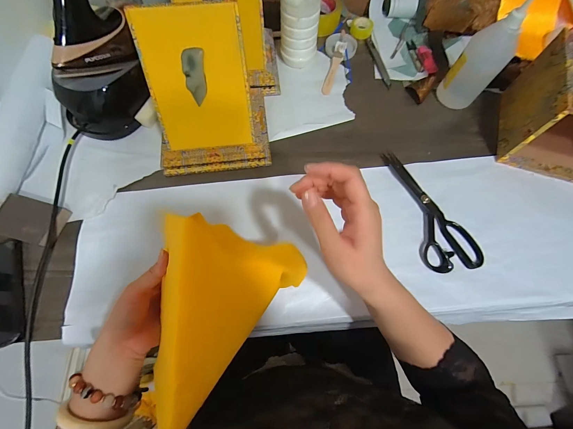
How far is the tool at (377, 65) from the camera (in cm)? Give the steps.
Edges: (367, 38), (389, 87)
Actual span parallel to the image plane ≈ 12.3 cm
Span in pixels = √((389 − 367)² + (87 − 38)²) = 54 px
Focal length ≈ 270 px
Distance = focal length × actual span ÷ span in pixels = 270 × 12.3 ÷ 54 = 61.5 cm
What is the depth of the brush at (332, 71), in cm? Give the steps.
Edges: (342, 41), (325, 95)
Actual span parallel to the image plane ≈ 12.5 cm
Span in pixels = √((342 − 325)² + (95 − 41)²) = 57 px
Distance = focal length × actual span ÷ span in pixels = 270 × 12.5 ÷ 57 = 59.2 cm
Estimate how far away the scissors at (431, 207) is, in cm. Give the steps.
Edges: (380, 154), (483, 263)
Actual span parallel to the image plane ≈ 26.7 cm
Span in pixels = √((483 − 380)² + (263 − 154)²) = 150 px
Distance = focal length × actual span ÷ span in pixels = 270 × 26.7 ÷ 150 = 48.1 cm
